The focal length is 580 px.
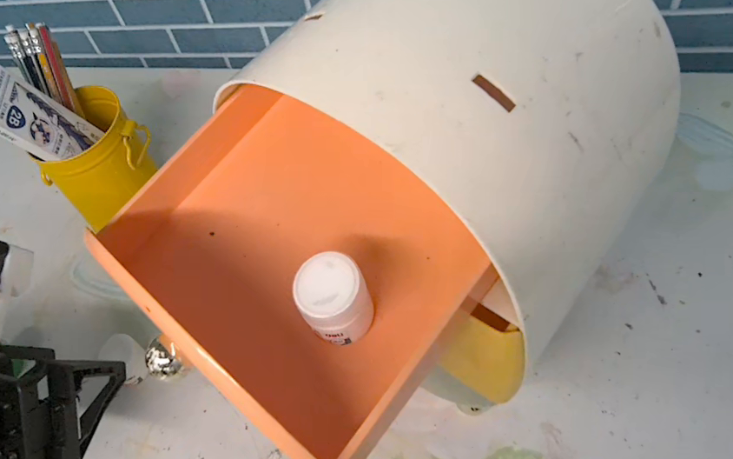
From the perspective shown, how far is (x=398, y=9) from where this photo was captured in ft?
1.00

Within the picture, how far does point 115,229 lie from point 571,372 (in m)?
0.34

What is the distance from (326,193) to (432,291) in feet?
0.28

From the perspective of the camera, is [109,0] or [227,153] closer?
[227,153]

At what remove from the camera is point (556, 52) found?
29.8 cm

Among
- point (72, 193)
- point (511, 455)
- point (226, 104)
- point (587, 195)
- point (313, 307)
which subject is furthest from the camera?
point (72, 193)

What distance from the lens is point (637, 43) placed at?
322mm

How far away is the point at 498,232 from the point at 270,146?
0.517ft

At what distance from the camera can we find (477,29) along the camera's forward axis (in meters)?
0.29

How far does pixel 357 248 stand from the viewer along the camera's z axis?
320mm

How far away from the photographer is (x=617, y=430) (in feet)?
1.41

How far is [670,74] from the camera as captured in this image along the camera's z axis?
1.123 ft

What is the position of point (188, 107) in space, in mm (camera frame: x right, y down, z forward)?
(-215, -135, 676)

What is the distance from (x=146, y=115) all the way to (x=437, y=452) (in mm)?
487

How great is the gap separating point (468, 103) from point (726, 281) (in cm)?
31.6

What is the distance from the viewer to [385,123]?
0.27m

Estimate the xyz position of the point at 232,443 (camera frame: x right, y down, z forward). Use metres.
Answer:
(-0.108, 0.159, 0.454)

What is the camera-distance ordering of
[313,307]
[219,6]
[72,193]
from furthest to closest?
[219,6] → [72,193] → [313,307]

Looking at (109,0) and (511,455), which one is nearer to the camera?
(511,455)

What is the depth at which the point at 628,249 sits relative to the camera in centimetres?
50.7

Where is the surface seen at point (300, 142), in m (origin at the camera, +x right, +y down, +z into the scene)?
(-0.042, -0.050, 0.359)

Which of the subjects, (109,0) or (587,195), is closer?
(587,195)

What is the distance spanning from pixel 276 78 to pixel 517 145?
11.9 centimetres
